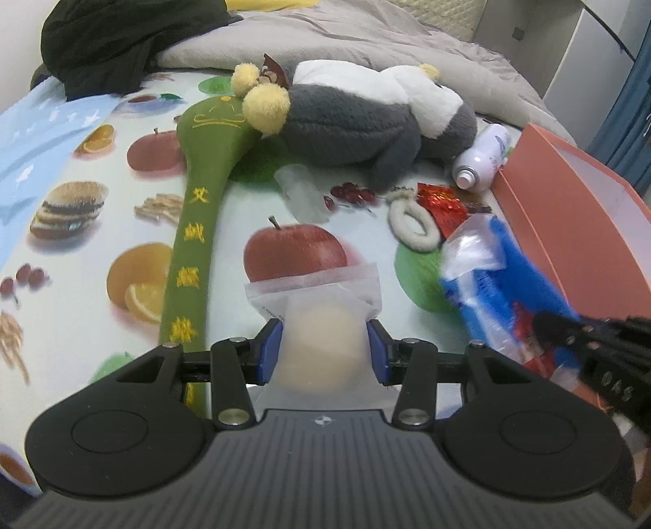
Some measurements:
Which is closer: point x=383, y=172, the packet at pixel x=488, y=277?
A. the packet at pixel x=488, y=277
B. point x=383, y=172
A.
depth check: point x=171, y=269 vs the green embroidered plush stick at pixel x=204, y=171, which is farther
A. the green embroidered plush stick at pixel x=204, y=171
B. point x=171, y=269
A.
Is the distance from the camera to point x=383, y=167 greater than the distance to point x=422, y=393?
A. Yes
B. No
A.
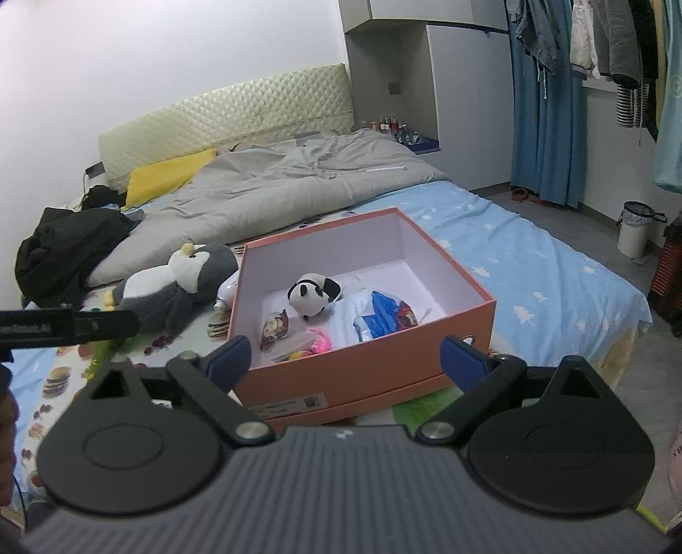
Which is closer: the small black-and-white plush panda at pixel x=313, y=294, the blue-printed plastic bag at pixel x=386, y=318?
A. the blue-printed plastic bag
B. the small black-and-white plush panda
A.
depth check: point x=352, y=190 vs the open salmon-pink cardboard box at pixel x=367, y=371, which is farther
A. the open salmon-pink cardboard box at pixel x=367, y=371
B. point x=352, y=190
B.
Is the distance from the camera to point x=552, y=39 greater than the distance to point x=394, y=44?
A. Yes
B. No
B.
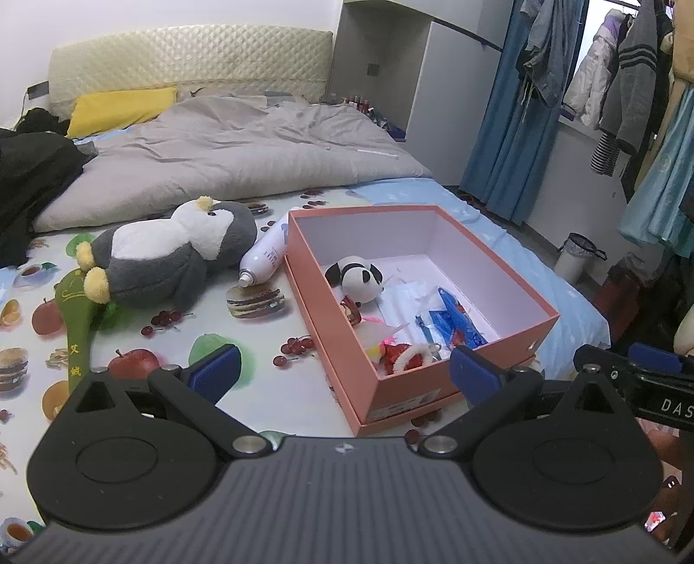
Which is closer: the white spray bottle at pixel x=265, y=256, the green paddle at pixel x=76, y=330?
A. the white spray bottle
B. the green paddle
B.
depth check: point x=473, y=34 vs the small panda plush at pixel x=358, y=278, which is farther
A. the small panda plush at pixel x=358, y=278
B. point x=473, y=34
B.
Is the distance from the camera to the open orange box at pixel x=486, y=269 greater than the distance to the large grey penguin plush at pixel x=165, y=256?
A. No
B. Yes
B.
